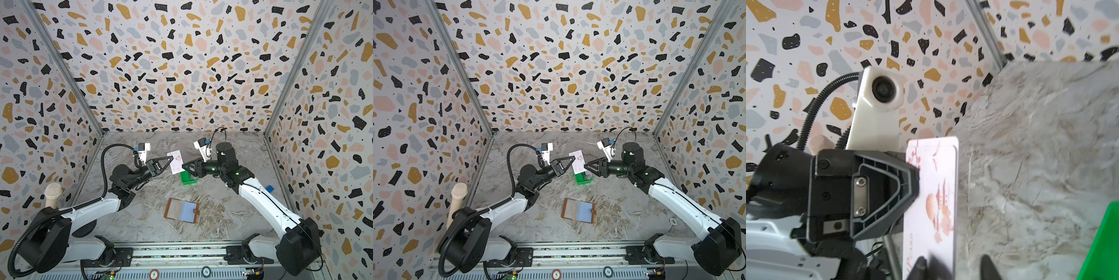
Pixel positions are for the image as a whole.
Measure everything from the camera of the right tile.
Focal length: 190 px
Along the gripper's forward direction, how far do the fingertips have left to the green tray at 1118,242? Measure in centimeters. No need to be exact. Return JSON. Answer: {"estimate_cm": 13}
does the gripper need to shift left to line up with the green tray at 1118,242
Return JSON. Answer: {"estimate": false}
